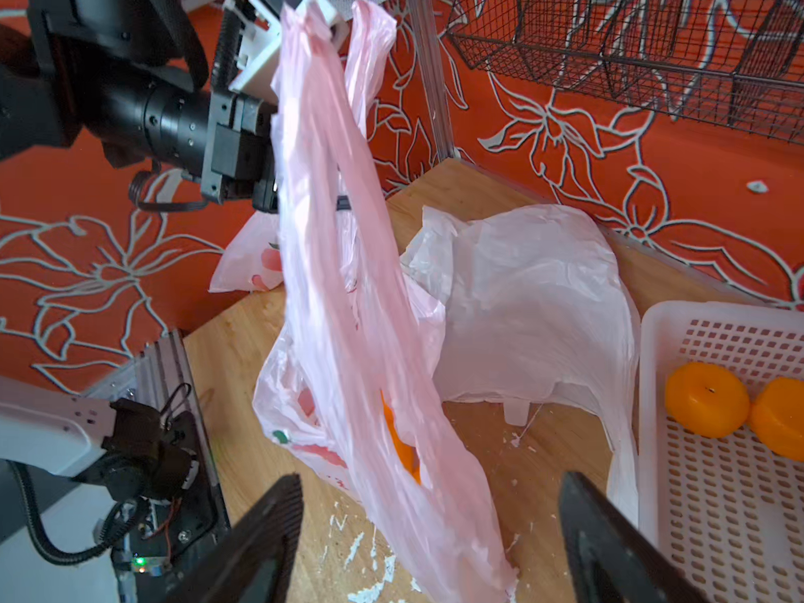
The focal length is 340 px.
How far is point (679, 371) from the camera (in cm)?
39.3
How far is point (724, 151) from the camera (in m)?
0.437
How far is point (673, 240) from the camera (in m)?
0.555
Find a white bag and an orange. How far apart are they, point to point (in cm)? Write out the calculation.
White bag: pixel (521, 272), depth ~ 55.3 cm
Orange: pixel (708, 401), depth ~ 36.3 cm
Gap across the image ~ 20.6 cm
Depth gap = 55.3 - 36.3 = 19.0 cm
Straight-line distance = sqrt(gap across the image**2 + depth gap**2) = sqrt(20.6**2 + 19.0**2) = 28.0 cm
